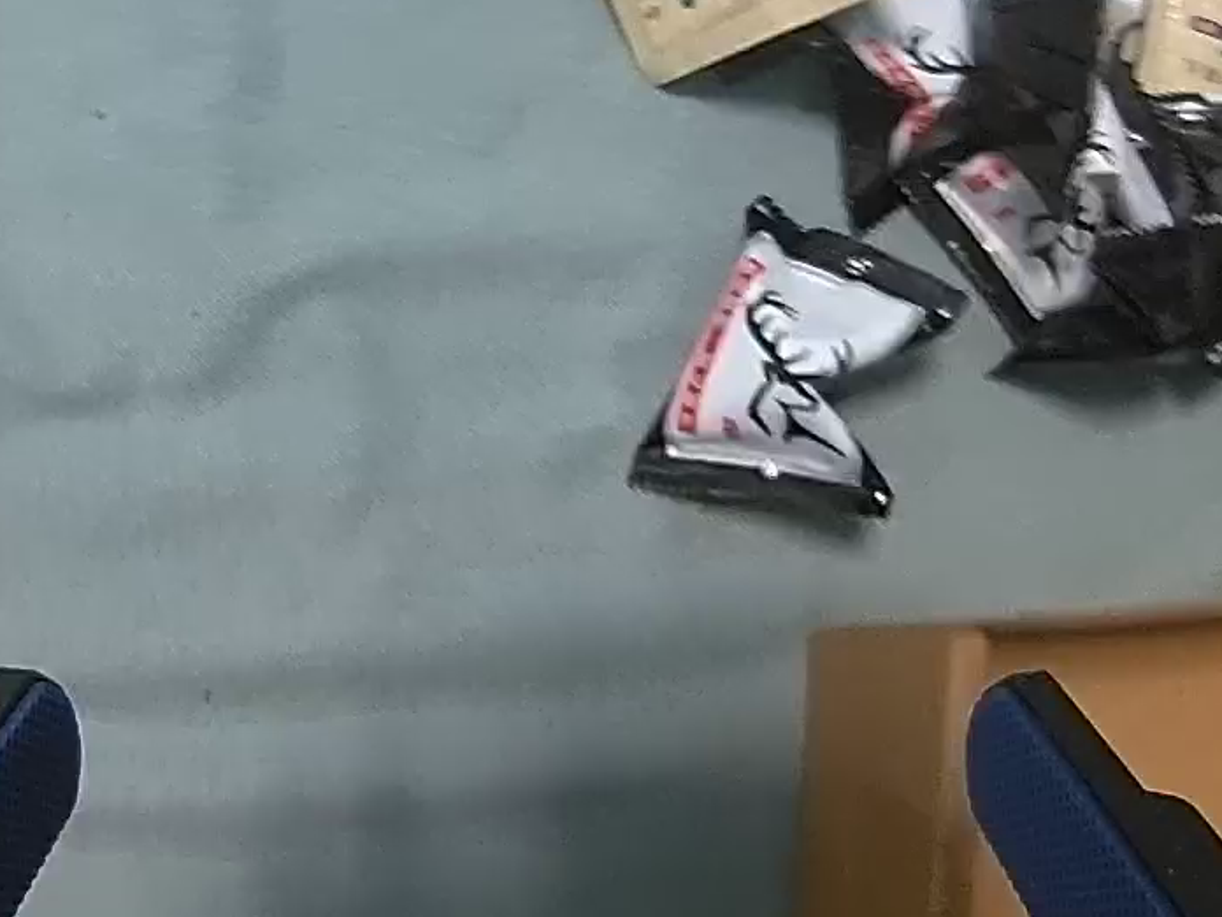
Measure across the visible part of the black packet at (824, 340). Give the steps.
Actual size ≈ 6.1 cm
Opposite edges: (751, 504), (867, 246)
Size in pixels = √((867 − 751)² + (504 − 246)²) = 283 px
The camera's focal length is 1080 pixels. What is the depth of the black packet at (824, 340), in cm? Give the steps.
Depth = focal length × actual size / size in pixels = 1080 × 6.1 / 283 = 23.3 cm
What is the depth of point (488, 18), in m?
0.255
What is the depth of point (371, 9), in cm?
25.4
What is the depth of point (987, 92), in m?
0.226
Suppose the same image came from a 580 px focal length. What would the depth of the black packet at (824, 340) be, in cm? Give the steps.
Depth = focal length × actual size / size in pixels = 580 × 6.1 / 283 = 12.5 cm
